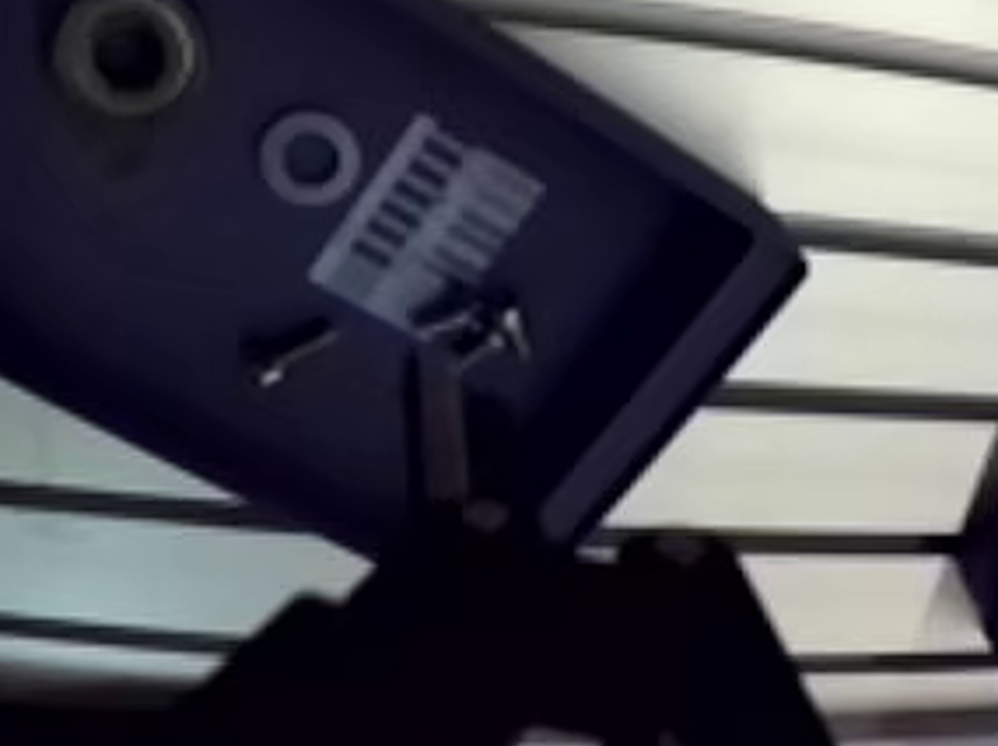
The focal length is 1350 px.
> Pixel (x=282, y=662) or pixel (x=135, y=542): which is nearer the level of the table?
pixel (x=135, y=542)
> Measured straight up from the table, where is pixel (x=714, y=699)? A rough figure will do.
about 22 centimeters
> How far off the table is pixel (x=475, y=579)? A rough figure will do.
about 20 centimeters
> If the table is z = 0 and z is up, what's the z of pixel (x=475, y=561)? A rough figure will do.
about 20 centimeters
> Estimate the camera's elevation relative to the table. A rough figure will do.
about 30 centimeters
